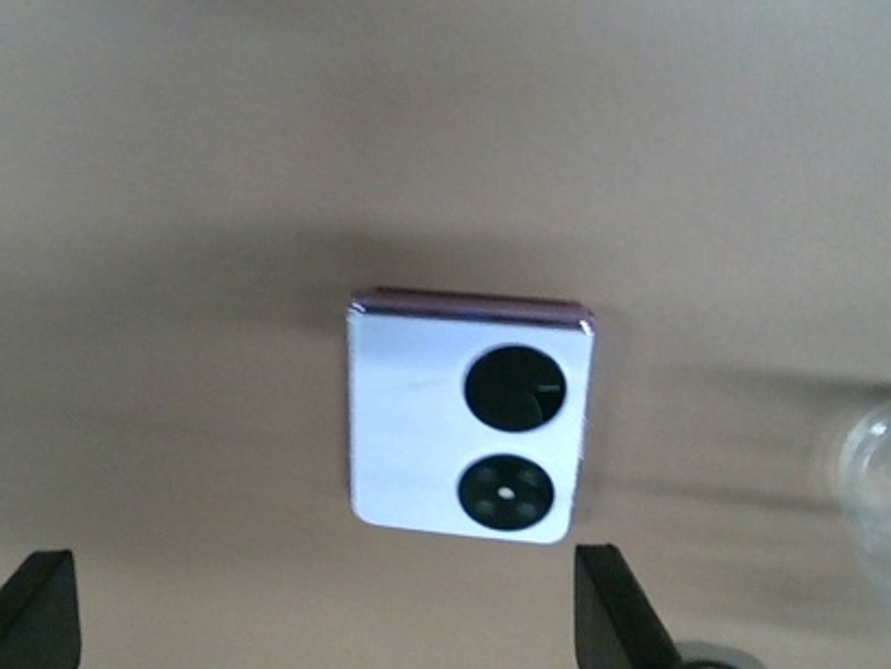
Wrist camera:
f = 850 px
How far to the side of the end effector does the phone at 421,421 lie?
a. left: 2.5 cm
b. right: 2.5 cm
b
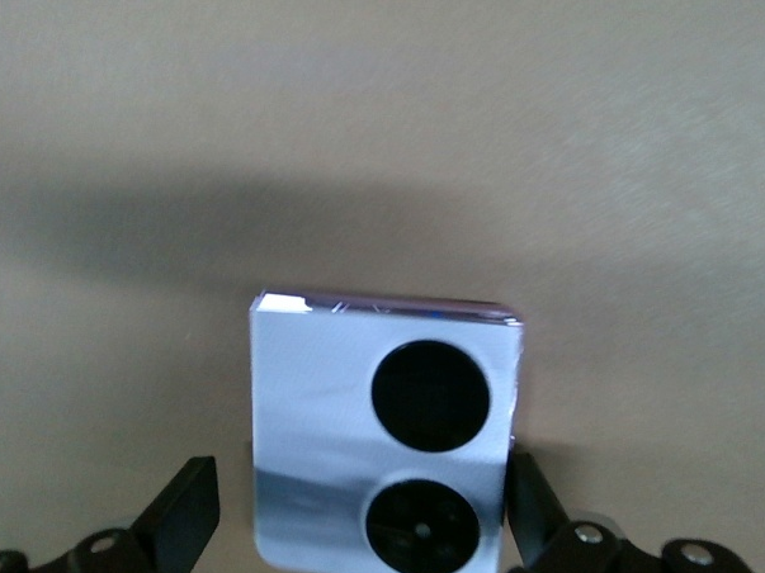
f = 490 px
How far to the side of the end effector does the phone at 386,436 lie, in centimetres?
Right: 0.8 cm.
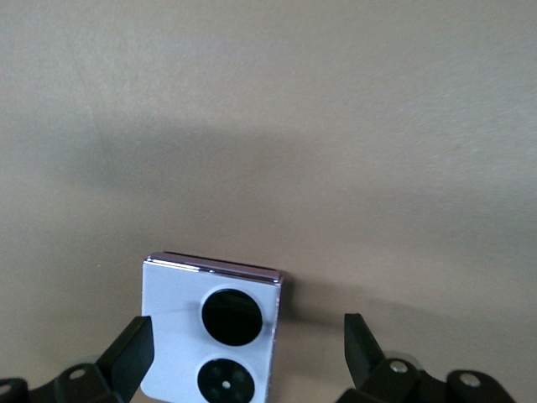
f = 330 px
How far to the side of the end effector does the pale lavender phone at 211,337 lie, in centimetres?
Left: 2.0 cm.
